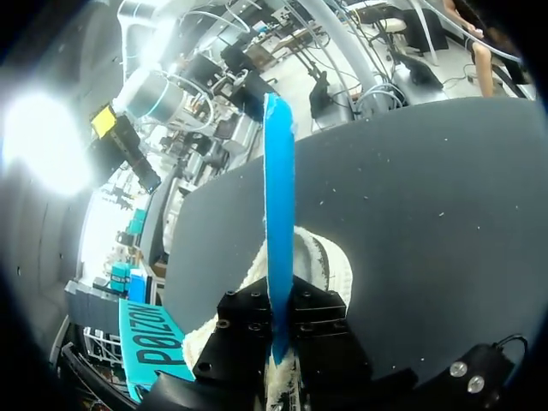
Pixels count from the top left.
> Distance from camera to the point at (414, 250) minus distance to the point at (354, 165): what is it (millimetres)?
-91
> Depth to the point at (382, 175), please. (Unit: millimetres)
176
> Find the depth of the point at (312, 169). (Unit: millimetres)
269
